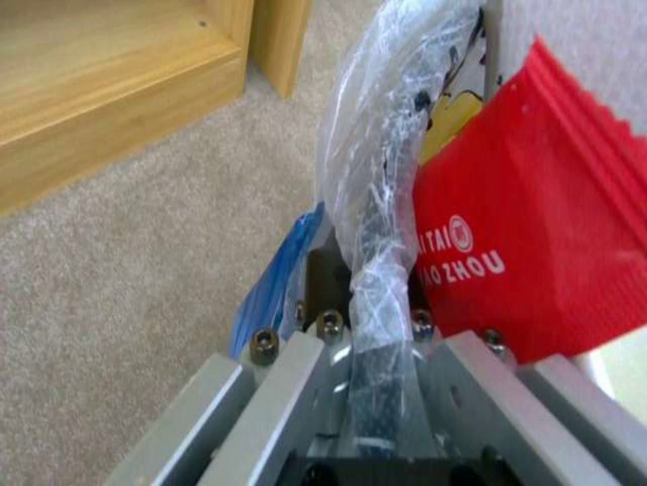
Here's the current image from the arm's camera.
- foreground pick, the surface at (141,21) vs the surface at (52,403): The surface at (52,403).
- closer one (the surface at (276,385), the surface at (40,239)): The surface at (276,385).
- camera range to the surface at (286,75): 0.710 metres.
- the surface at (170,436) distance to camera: 0.066 metres.
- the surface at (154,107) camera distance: 0.531 metres.
